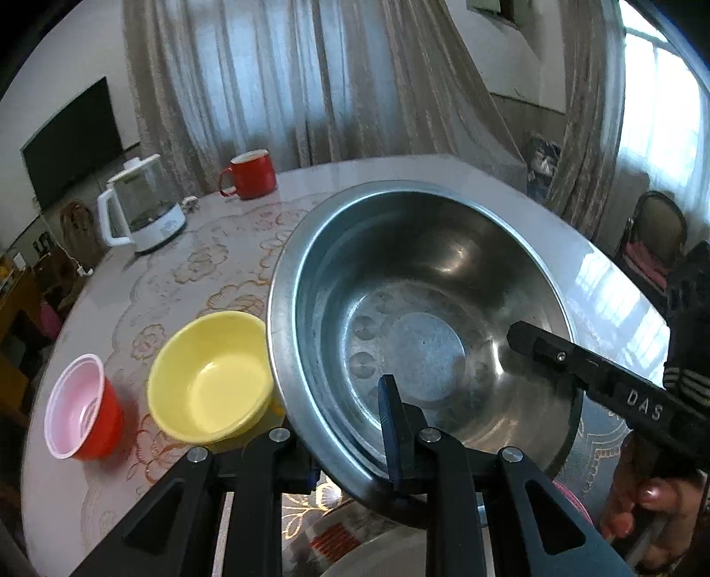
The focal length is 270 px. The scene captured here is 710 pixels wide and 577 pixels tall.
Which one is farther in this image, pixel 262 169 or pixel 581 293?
pixel 262 169

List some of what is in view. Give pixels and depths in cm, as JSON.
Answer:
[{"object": "yellow bowl", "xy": [211, 378], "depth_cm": 21.4}, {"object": "red mug", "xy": [250, 174], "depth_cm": 46.2}, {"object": "large steel bowl", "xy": [421, 320], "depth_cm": 15.8}]

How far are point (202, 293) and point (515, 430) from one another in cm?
34.8

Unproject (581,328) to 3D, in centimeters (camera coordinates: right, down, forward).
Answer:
(25.1, 2.0, 22.1)

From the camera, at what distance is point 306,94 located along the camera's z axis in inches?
46.97

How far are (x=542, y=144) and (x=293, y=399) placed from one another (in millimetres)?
2658

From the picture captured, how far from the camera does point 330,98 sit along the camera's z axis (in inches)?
48.81

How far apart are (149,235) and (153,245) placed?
0.022 metres

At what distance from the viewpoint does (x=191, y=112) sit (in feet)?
3.467

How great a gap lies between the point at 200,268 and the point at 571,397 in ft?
1.401

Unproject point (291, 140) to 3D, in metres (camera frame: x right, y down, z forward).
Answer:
(-0.369, -1.014, 1.382)

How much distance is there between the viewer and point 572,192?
4.955 feet

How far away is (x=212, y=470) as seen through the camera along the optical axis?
6.0cm

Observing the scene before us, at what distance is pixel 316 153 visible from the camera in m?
1.486

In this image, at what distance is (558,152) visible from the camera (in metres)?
1.498

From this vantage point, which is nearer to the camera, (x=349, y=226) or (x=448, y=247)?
(x=349, y=226)

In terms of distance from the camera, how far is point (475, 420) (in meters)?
0.142

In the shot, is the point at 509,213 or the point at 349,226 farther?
the point at 509,213
